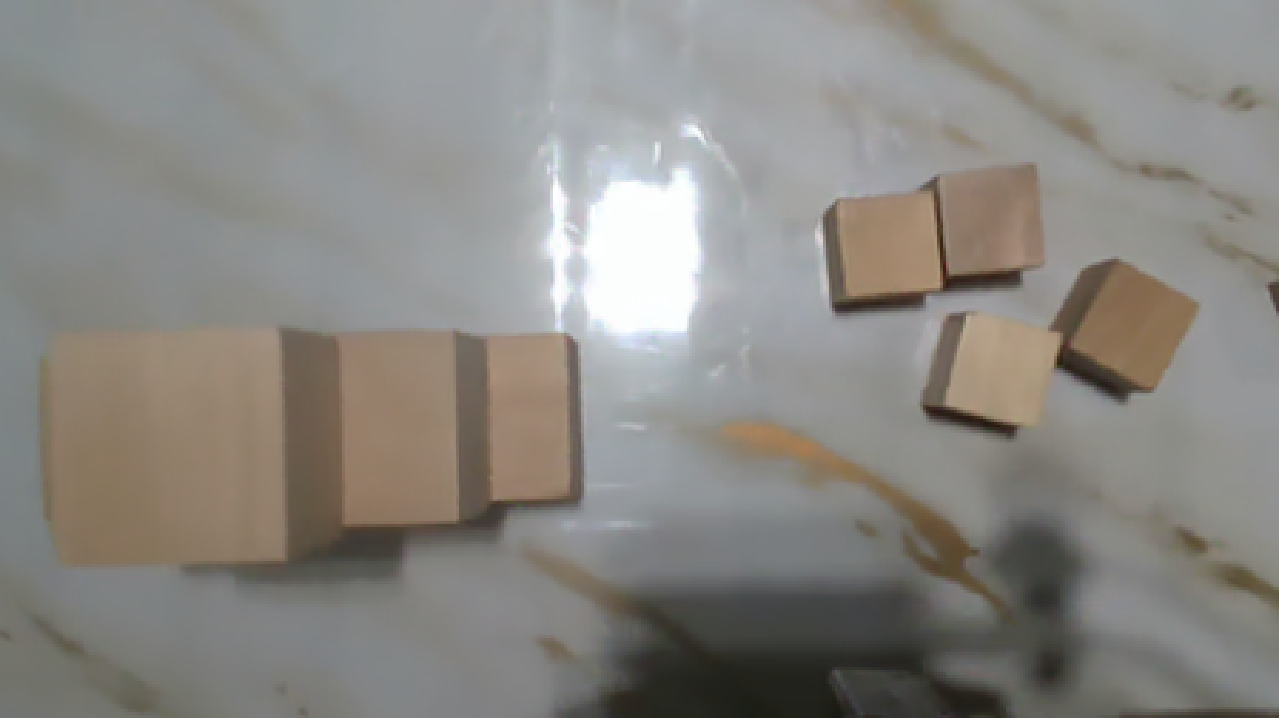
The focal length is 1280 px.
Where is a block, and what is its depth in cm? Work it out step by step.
Pixel: (189, 414)
Endpoints: (41, 449), (340, 444)
Apparent size = √((340 - 41)² + (449 - 444)²) = 299 px
Real size ≈ 6.4 cm
Distance from the camera = focal length × real size / apparent size = 1280 × 6.4 / 299 = 27.4 cm
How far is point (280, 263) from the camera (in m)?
0.413
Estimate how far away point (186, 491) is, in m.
0.268
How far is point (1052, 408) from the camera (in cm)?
41.6
